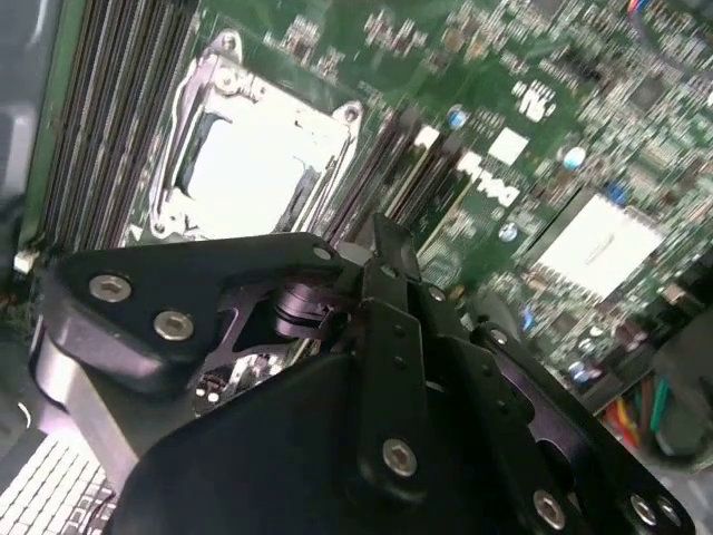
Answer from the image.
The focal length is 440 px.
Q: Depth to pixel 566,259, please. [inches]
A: approximately 8.2 inches
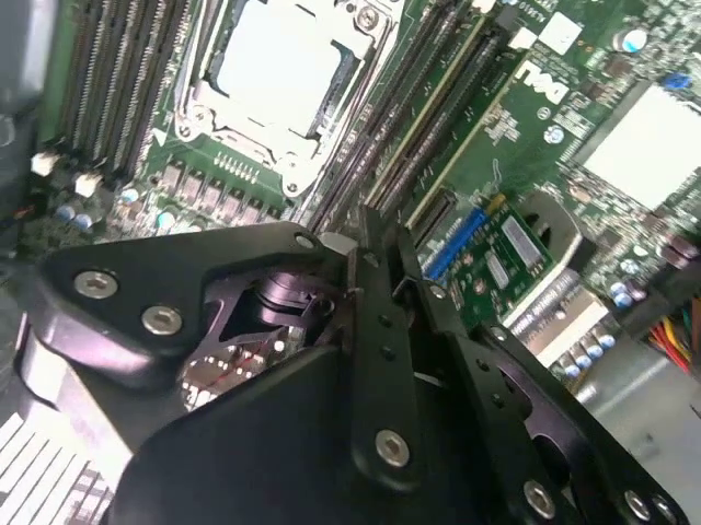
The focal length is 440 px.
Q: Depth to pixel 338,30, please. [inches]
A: approximately 6.8 inches
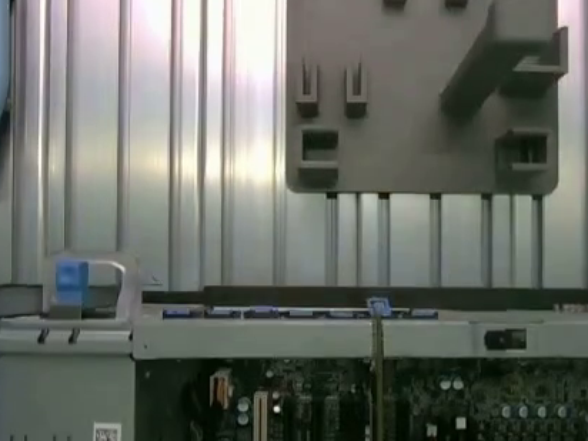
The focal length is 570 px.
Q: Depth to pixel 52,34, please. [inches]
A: approximately 18.1 inches
